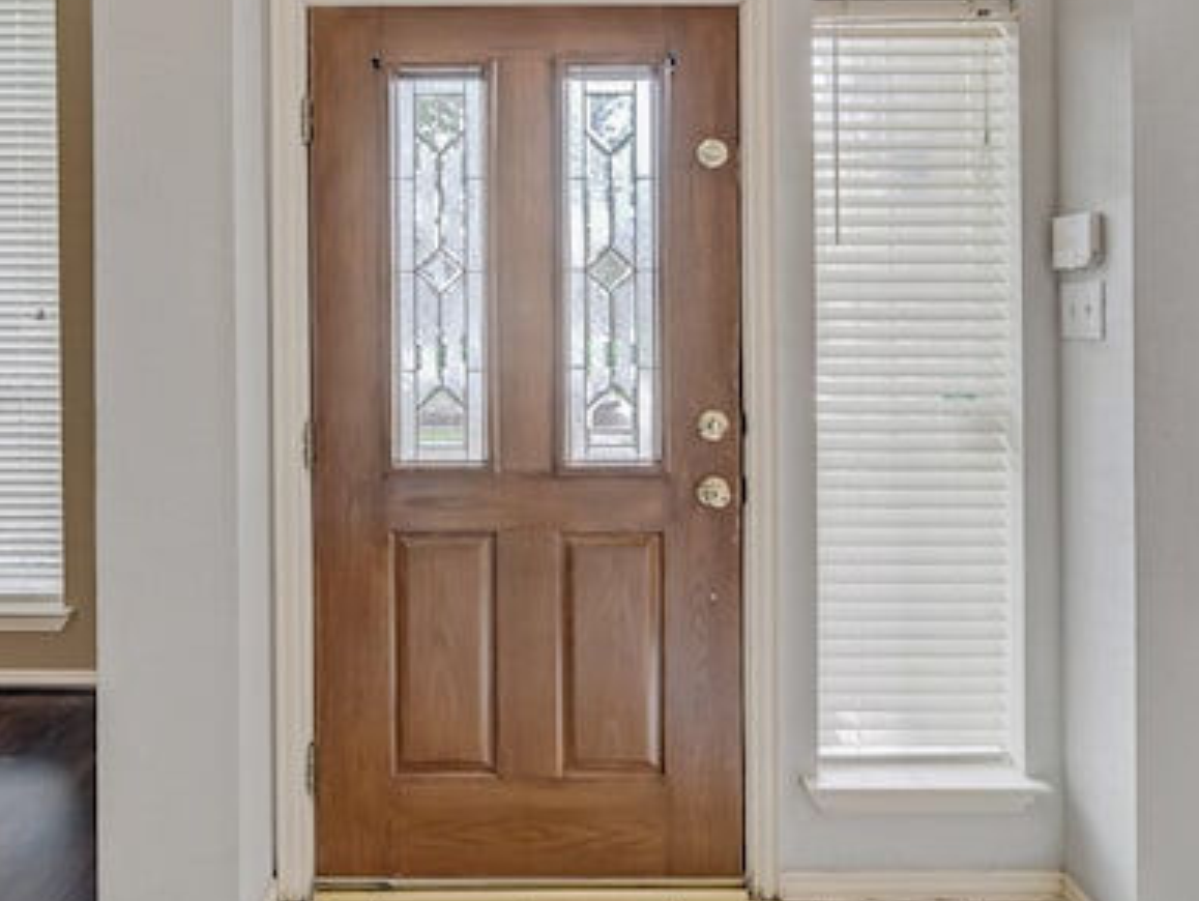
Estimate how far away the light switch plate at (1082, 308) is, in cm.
256.1
